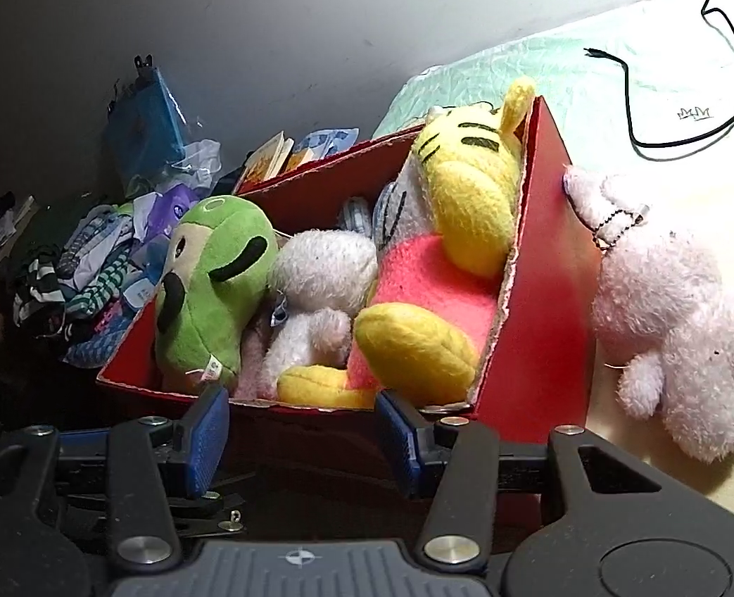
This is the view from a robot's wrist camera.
### Please compare the point at (605,397) and the point at (723,441) and say which is nearer to the camera. Use a full sentence.
Measured from the camera, the closer of the point at (605,397) and the point at (723,441) is the point at (723,441).

### Please compare the point at (438,47) and the point at (32,481) and say which is nearer to the camera. Use a full sentence.
Measured from the camera, the closer of the point at (438,47) and the point at (32,481) is the point at (32,481).

### Please compare the point at (630,79) and the point at (526,102) and say which is nearer to the camera. Use a full sentence.
Measured from the camera, the closer of the point at (630,79) and the point at (526,102) is the point at (526,102).

